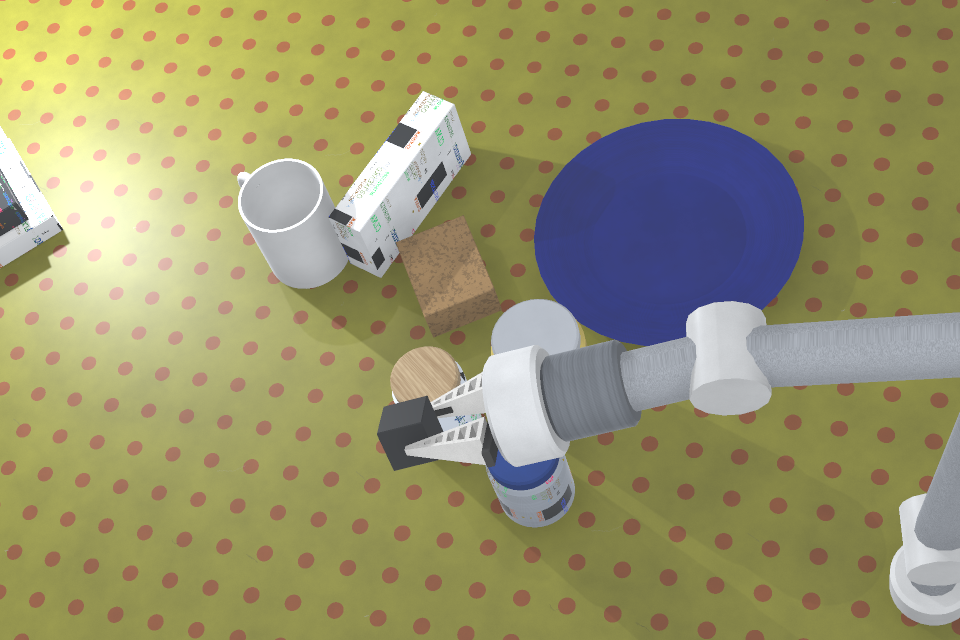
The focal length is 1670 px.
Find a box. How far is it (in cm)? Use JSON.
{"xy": [448, 276], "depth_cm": 164.3}
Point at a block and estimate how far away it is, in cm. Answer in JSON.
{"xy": [407, 430], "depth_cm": 117.5}
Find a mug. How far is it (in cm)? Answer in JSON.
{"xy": [284, 206], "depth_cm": 173.1}
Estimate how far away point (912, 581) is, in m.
1.350
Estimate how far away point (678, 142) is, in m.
1.705
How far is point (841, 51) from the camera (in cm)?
174.0
